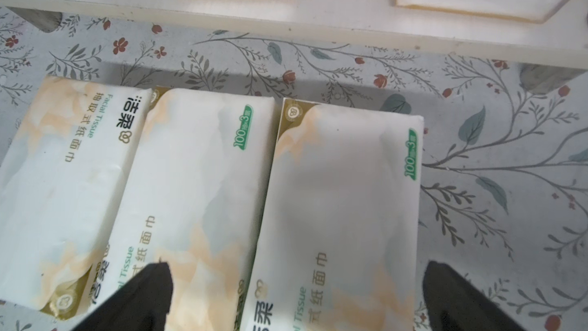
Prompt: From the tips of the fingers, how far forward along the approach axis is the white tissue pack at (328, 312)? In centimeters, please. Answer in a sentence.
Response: Looking down the gripper's axis, the fingertips are behind the white tissue pack at (328, 312) by 2.0 cm.

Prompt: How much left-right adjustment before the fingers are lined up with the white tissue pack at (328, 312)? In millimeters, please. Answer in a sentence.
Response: The left/right gap between the gripper fingers and the white tissue pack at (328, 312) measures 15 mm right.

